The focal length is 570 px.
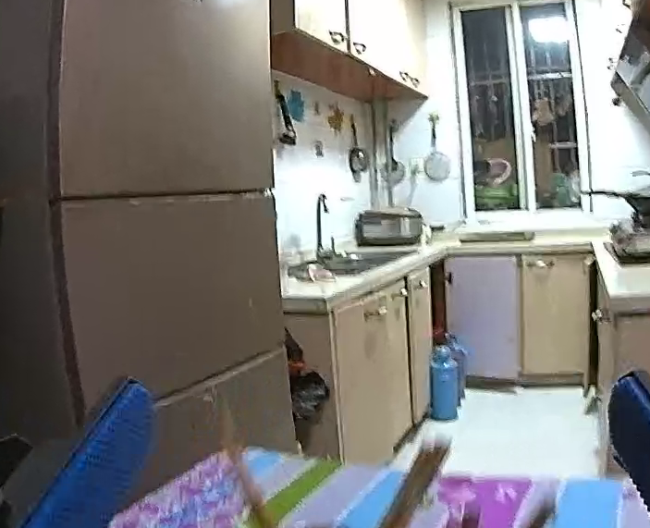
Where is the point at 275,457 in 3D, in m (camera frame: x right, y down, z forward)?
(-0.074, 0.282, 0.797)

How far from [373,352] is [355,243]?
4.284 ft

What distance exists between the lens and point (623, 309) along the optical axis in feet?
4.294

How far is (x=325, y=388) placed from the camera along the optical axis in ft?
5.582

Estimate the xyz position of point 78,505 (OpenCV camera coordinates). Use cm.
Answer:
(-4.4, 4.3, 8.8)

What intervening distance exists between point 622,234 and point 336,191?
59.61 inches

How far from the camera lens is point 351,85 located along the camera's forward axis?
2.834 m

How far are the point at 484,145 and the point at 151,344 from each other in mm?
2854

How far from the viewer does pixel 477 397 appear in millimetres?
2844

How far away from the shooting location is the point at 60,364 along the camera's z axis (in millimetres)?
829

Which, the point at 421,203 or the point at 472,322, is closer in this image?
the point at 472,322

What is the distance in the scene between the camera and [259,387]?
46.92 inches

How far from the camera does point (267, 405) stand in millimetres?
1221

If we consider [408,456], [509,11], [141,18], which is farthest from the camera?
[509,11]

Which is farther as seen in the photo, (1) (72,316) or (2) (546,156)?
(2) (546,156)

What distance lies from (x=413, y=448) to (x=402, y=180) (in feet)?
5.637

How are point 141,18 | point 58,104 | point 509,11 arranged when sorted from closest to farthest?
1. point 58,104
2. point 141,18
3. point 509,11

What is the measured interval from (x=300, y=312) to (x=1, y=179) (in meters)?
1.012

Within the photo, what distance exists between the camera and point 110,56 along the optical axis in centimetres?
83.2

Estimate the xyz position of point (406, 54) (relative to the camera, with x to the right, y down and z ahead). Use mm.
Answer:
(428, -1124, 2897)

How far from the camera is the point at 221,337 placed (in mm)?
1090

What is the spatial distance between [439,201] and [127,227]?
2.712 metres

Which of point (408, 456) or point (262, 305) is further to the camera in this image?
point (408, 456)
